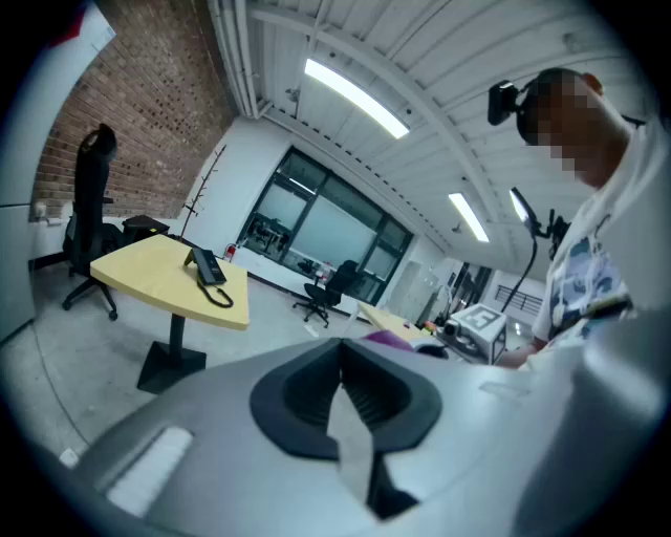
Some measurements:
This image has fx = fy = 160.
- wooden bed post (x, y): Not in view.
- measured depth of the point at (x=336, y=154) (feet): 8
- telephone pixel: (x=208, y=267)
- est. distance the point at (x=355, y=145) to the point at (x=238, y=252) (feet): 9
